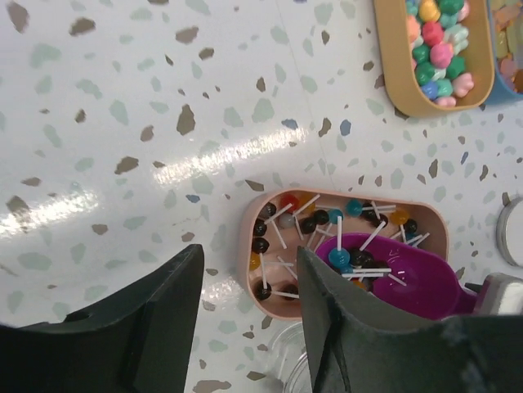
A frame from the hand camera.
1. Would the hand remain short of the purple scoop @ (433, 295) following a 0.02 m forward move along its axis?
yes
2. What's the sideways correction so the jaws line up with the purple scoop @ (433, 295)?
right: 14.2 cm
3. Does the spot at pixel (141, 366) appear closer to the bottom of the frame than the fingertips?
yes
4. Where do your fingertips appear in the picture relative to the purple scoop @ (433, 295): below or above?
above
